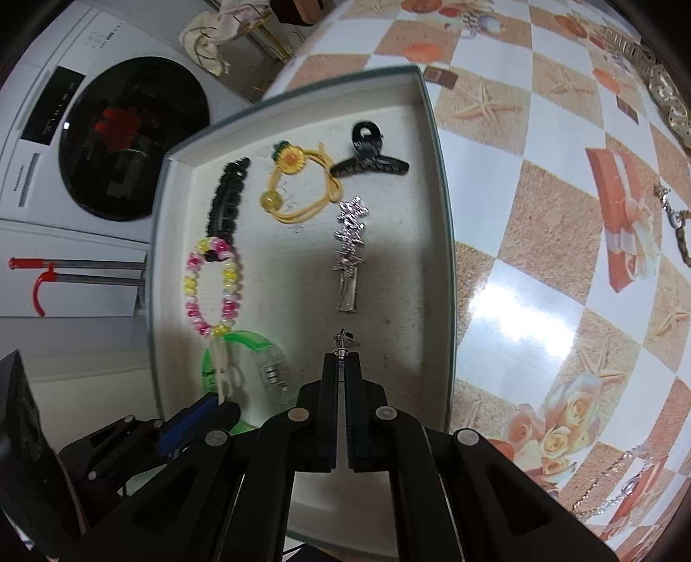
Find the distance between the point at [223, 496] and the camera. Report lengths in inches. Return JSON. Answer: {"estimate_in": 2.0}
So is the checkered tablecloth @ [540, 242] further from the camera than 9 inches, would you say? Return JSON. Answer: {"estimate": false}
What is the distance between the silver star clip @ [349, 255] and the checkered tablecloth @ [540, 242], measured point to point in inches? Return JSON. Answer: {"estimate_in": 4.3}
